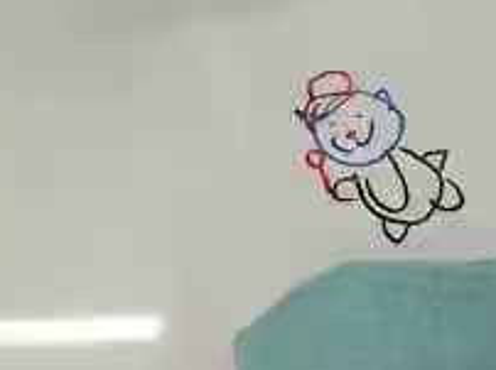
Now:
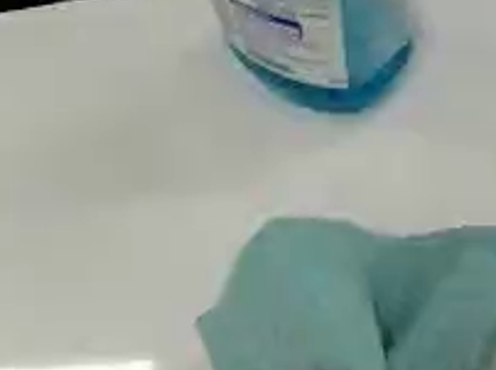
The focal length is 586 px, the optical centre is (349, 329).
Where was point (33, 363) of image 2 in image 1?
[84, 151]
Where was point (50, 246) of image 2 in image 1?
[98, 61]
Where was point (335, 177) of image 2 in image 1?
[352, 3]
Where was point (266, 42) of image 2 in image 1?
out of view
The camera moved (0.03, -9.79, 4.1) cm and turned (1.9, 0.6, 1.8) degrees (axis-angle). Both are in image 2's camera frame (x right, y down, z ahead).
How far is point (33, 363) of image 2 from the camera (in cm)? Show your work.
In image 1: (84, 151)
Lens distortion: small
Without the rotation = (84, 151) rotated by (-1.9, -0.6, -1.8) degrees = (74, 180)
Parallax in y = 180 − 363 = -183 px
Pixels from centre = 180 − 329 = -149 px
Depth = (focal length × move down − pixels from centre × move ahead) ÷ parallax = (586 × (-9.79) − (-149) × 4.1) ÷ (-183) = (-5736.94 − (-610.9)) ÷ (-183) = -5126.04 ÷ (-183) = 28.0 cm
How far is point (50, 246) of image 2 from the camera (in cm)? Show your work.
In image 1: (98, 61)
Lens distortion: small
Without the rotation = (98, 61) rotated by (-1.9, -0.6, -1.8) degrees = (86, 91)
Parallax in y = 91 − 246 = -155 px
Pixels from centre = 91 − 329 = -238 px
Depth = (focal length × move down − pixels from centre × move ahead) ÷ parallax = (586 × (-9.79) − (-238) × 4.1) ÷ (-155) = (-5736.94 − (-975.8)) ÷ (-155) = -4761.14 ÷ (-155) = 30.7 cm
